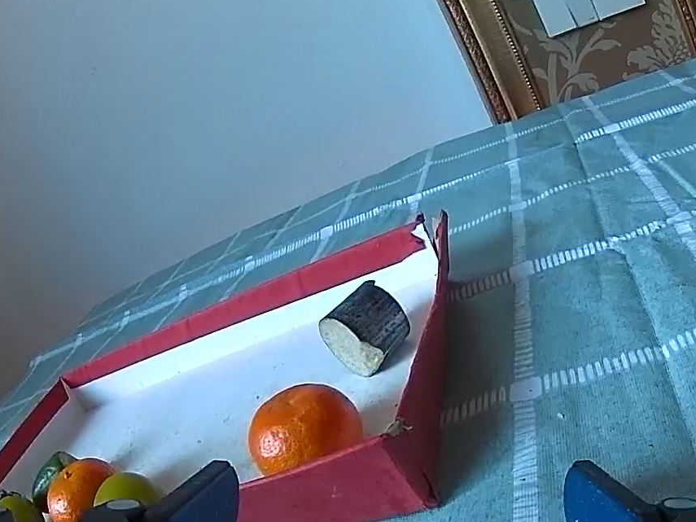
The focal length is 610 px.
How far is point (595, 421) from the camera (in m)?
0.199
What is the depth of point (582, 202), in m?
0.367
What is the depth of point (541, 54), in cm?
82.2
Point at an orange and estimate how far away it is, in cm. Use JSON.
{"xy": [307, 423], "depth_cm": 22.3}
